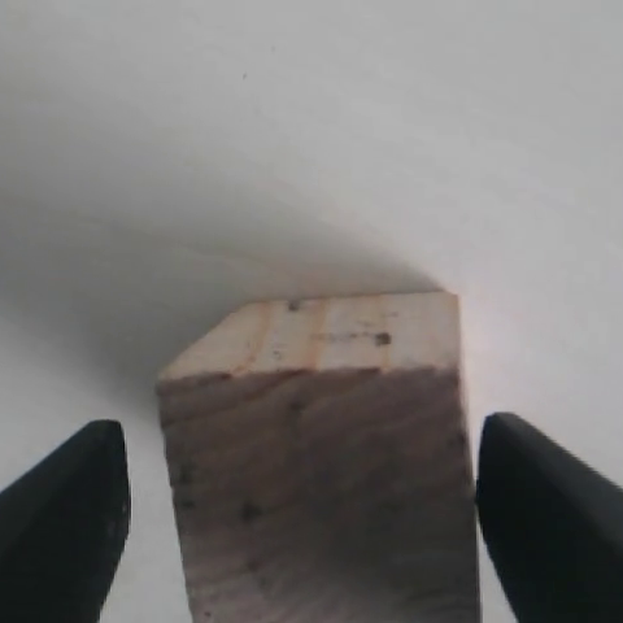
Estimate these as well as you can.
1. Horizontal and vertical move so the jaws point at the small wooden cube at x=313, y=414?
Right 0.0 inches, up 0.8 inches.
